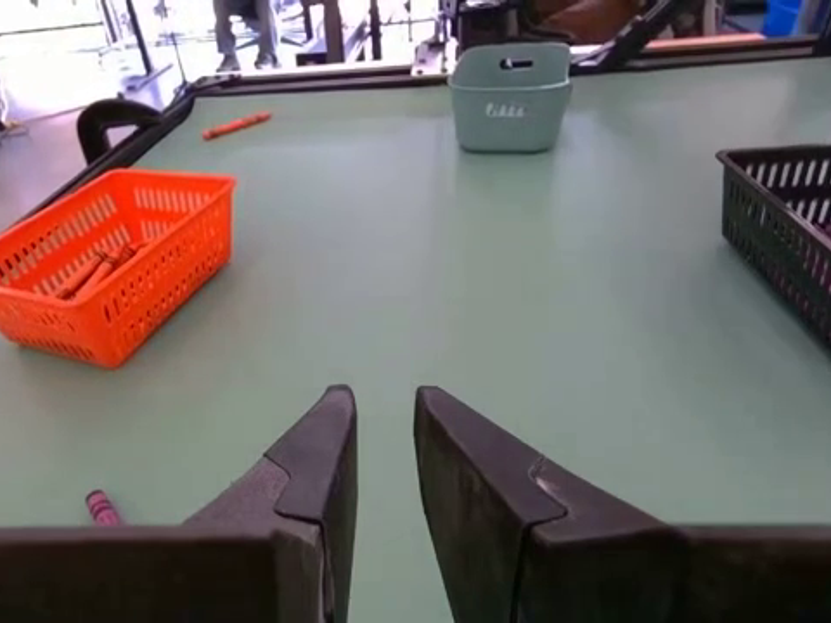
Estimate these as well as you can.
Given the pink crayon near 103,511, is the black basket near 798,189 left or right of it in the image? -> right
To put the black basket near 798,189 at the pink crayon, which way in the frame must it move? Answer with up or down. -> down
